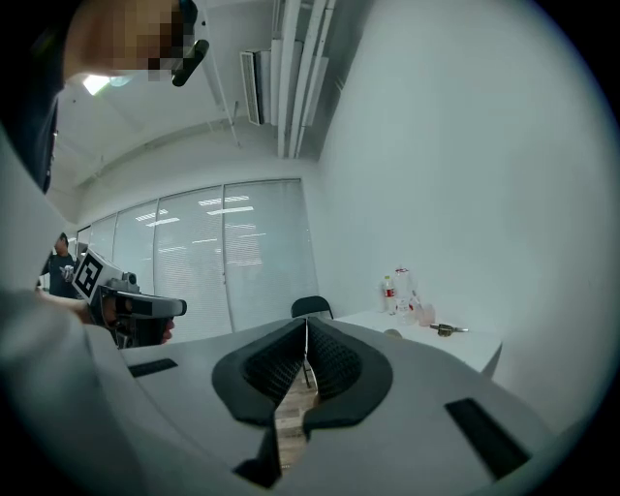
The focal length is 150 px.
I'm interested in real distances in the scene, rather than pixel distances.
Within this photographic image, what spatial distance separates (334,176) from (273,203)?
2.816 ft

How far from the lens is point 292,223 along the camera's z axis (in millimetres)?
1865

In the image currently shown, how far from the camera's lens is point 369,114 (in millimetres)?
766

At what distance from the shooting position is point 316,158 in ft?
6.837

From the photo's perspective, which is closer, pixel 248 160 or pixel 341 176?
pixel 341 176

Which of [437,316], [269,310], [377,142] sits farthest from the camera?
[269,310]

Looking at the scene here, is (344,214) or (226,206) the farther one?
(226,206)

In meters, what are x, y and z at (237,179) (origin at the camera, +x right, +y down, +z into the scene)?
(-1.022, -0.947, 1.854)

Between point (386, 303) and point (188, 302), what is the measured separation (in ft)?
7.099

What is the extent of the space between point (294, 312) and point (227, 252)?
108.2 cm

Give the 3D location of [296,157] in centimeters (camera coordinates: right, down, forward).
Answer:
(-19.6, -135.2, 202.1)

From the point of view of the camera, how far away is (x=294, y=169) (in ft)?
6.576

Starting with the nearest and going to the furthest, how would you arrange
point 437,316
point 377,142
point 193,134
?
point 437,316 → point 377,142 → point 193,134

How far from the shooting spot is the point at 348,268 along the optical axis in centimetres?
143.8

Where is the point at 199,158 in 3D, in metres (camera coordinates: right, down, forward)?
(-1.781, -1.417, 1.812)

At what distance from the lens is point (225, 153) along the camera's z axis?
74.43 inches

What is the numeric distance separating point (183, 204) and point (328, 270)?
2234 mm

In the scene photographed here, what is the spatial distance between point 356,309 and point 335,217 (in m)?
1.011

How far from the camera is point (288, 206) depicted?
189.9 cm

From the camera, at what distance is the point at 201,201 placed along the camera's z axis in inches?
67.70

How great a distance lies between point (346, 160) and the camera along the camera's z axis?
1231 millimetres

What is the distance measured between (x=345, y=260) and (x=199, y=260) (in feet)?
5.822

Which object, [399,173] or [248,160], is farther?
[248,160]
